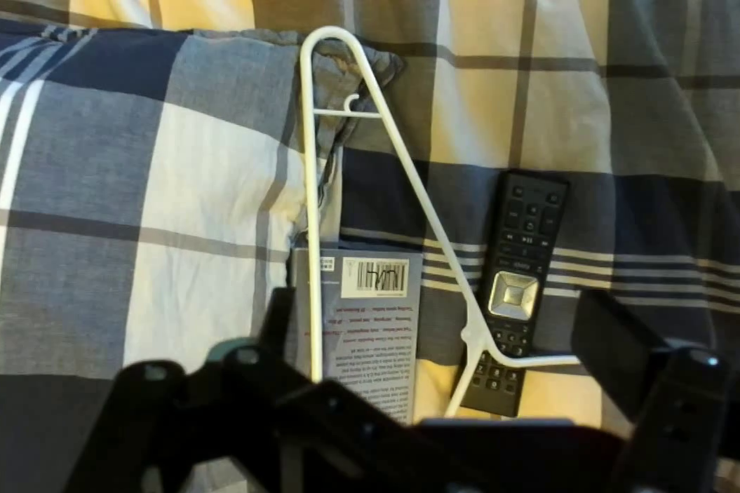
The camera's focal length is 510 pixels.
### Would someone who claims the black remote lies left of the image centre be mistaken?
yes

### After a horizontal mirror of the image, is the barcode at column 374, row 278 found to the right or left of the black remote?
right

